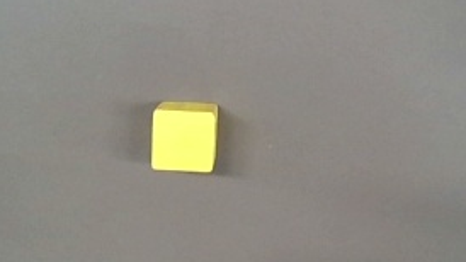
Q: Edge to edge, how wide is the yellow block? Round it.
A: Around 5 cm, I'd say.
